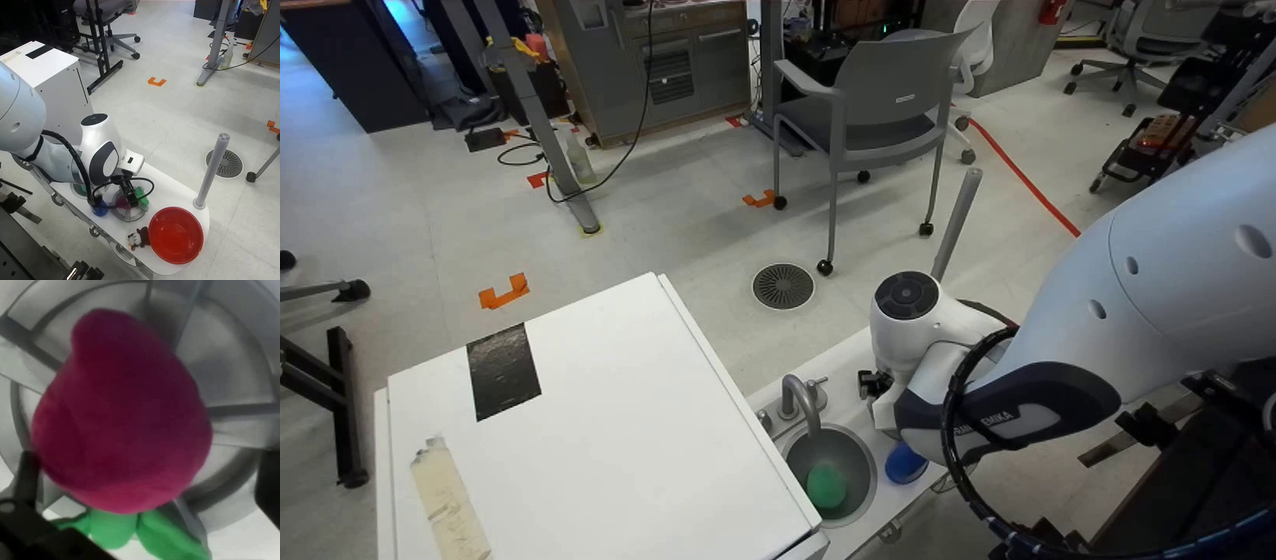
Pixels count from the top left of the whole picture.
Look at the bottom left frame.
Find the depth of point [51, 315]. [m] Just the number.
0.174

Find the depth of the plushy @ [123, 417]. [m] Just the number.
0.127

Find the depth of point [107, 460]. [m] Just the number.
0.129

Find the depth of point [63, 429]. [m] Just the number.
0.132

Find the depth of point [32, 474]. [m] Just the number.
0.132

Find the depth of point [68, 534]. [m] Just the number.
0.096

